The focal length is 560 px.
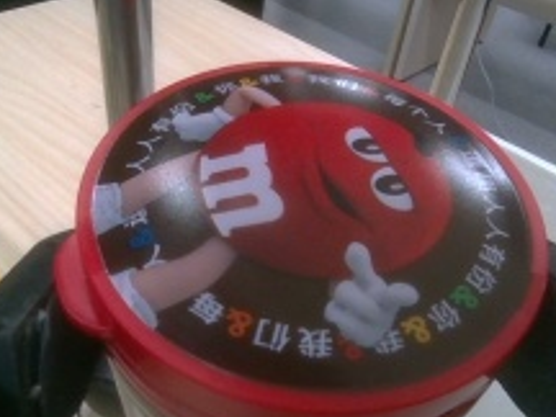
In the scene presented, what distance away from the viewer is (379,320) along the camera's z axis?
0.068 meters

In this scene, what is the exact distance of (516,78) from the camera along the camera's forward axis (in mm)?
2056

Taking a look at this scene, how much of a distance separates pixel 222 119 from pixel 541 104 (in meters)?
2.078

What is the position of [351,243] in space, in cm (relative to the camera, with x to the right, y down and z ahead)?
(0.9, 0.5, 7.4)

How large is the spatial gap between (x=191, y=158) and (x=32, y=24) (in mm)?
478

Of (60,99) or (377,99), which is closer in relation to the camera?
(377,99)

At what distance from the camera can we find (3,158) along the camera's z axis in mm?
343

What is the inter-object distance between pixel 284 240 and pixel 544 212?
0.235 meters

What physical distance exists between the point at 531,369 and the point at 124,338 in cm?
6.1

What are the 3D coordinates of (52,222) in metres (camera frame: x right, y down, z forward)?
(-0.127, 0.008, 0.307)

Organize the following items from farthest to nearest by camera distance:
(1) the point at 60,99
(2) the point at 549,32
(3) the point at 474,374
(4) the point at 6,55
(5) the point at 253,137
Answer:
(2) the point at 549,32 > (4) the point at 6,55 > (1) the point at 60,99 > (5) the point at 253,137 > (3) the point at 474,374

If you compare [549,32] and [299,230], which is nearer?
[299,230]

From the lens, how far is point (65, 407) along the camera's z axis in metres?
0.078

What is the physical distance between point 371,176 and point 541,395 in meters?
0.041

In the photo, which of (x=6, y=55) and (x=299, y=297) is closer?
(x=299, y=297)

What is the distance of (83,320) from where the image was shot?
7.2 cm

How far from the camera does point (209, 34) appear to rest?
0.507 metres

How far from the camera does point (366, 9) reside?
233.2 centimetres

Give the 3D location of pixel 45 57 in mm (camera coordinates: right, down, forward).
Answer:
(-189, -122, 443)

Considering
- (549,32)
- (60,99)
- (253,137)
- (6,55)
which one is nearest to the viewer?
(253,137)

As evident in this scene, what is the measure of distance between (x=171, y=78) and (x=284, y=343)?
1.320 ft

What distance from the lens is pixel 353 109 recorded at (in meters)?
0.092

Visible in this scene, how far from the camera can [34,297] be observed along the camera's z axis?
71 millimetres
